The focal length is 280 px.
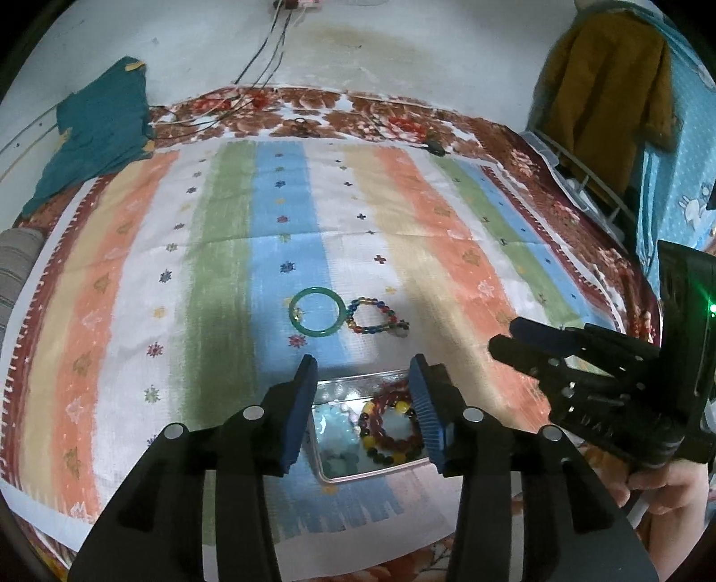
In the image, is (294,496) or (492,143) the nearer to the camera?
(294,496)

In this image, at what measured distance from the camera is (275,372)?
29.0 centimetres

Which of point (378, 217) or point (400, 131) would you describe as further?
point (400, 131)

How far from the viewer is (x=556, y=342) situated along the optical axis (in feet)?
0.507

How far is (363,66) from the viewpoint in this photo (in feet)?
2.453

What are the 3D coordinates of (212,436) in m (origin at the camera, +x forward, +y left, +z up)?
(0.068, 0.047, -0.044)

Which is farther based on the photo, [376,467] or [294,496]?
[376,467]

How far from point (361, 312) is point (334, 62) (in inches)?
36.51

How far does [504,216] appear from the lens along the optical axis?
0.648 m

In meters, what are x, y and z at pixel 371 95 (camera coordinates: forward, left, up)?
(0.838, -0.033, 0.755)

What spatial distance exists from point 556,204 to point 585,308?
55.2cm

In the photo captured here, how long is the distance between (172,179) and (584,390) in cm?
69.8

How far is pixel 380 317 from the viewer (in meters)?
0.367

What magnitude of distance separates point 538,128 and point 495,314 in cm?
122.9

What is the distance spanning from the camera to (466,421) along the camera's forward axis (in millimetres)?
71

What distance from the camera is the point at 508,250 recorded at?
1.801ft

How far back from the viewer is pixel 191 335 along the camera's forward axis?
0.285 m

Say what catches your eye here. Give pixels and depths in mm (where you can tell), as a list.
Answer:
- cloth (448, 251): 484 mm
- bead bracelet (372, 317)
- bangle (317, 312)
- tray (354, 384): 258 mm
